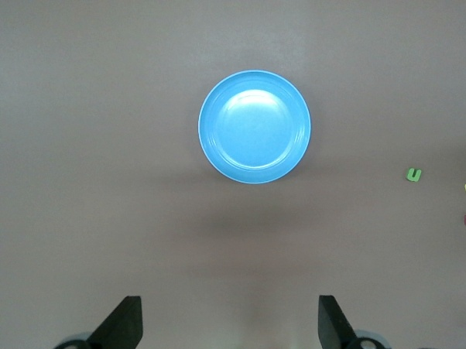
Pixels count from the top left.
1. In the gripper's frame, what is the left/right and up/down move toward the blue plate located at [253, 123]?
1.6 cm to the right; 14.7 cm up
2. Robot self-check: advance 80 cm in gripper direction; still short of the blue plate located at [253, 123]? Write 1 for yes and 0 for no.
0
